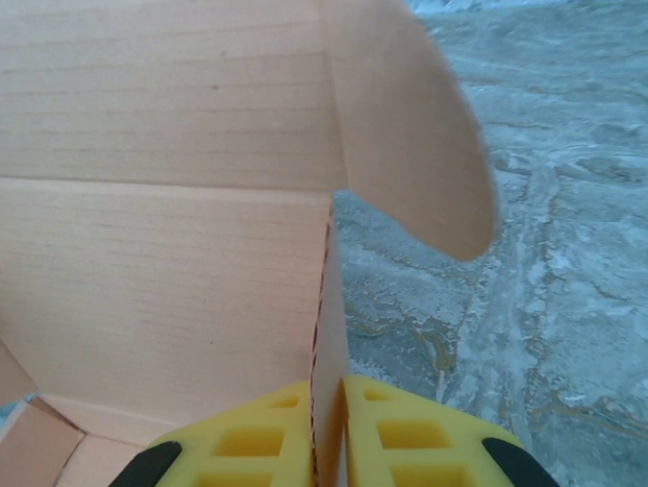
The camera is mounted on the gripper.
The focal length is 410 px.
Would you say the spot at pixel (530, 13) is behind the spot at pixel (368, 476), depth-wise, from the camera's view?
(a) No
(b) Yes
b
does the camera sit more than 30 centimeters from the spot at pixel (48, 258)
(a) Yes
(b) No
b
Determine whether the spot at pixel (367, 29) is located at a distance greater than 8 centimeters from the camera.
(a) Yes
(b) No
b
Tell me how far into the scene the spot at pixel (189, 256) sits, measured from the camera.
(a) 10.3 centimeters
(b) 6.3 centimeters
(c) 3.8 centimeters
a
